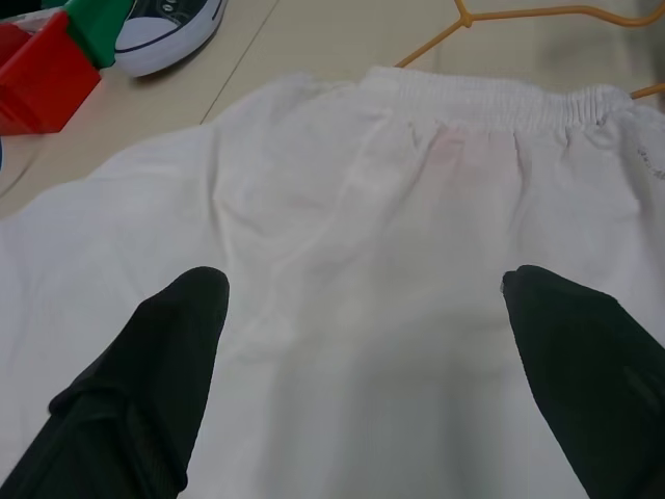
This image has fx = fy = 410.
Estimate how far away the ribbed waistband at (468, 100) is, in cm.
26.3
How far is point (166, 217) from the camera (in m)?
0.279
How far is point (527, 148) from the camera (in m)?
0.241
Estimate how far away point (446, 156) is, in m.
0.252
